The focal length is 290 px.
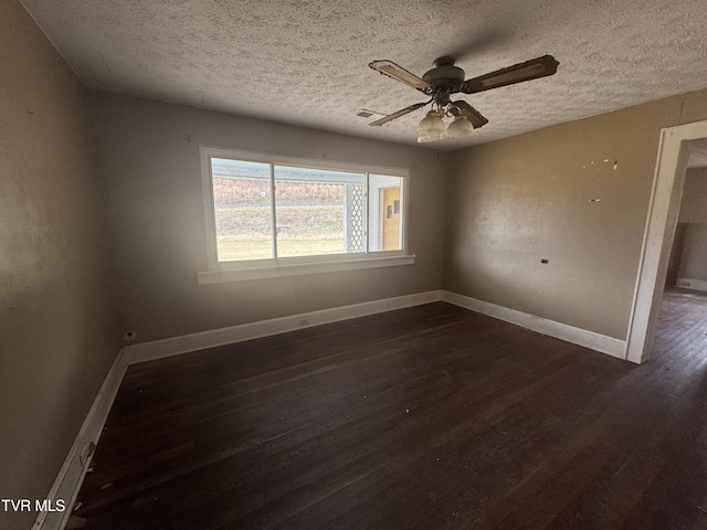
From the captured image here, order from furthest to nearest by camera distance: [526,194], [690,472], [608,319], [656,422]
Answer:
1. [526,194]
2. [608,319]
3. [656,422]
4. [690,472]

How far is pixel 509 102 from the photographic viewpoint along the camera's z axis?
2613mm

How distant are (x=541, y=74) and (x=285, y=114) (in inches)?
90.7

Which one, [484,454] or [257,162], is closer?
[484,454]

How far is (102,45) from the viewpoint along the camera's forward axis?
177cm

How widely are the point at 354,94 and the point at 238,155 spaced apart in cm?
138

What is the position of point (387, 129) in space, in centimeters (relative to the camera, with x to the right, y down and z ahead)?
(41, -165, 348)

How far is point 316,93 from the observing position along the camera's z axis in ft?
8.02

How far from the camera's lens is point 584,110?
2.86 m

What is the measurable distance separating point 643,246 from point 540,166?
54.0 inches

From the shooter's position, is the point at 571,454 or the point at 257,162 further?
the point at 257,162

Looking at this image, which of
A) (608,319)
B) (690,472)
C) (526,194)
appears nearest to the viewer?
(690,472)

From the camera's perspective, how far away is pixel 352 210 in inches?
161

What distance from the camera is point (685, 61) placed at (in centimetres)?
190

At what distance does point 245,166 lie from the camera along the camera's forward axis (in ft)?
10.3

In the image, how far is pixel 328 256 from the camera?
3.80 meters

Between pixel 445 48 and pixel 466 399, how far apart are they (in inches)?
97.2

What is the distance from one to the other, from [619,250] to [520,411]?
207cm

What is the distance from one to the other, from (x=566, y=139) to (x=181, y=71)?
3822 millimetres

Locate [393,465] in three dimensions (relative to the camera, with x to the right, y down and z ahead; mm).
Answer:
(231, 1151, 1641)

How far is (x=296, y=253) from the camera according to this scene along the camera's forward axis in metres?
3.56

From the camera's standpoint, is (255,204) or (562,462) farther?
(255,204)

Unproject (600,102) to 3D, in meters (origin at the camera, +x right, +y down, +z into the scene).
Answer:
(2.27, -1.50, 2.63)
